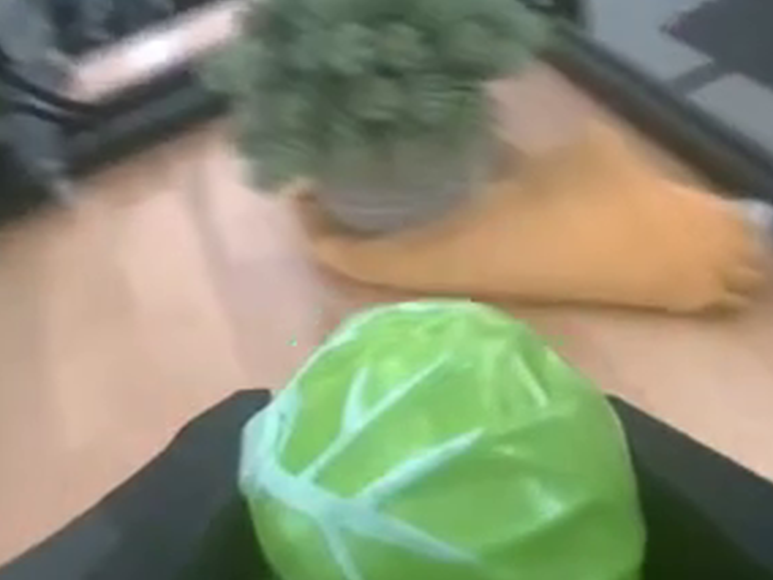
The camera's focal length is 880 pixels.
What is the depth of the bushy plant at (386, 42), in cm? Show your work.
True size ≈ 14.9 cm
Edge pixels: (209, 73), (536, 16)
Apparent size = √((536 - 209)² + (73 - 16)²) = 332 px
Distance = focal length × true size / apparent size = 880 × 14.9 / 332 = 39.5 cm
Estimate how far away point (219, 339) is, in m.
0.441
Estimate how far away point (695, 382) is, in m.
0.344
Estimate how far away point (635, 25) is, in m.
2.214
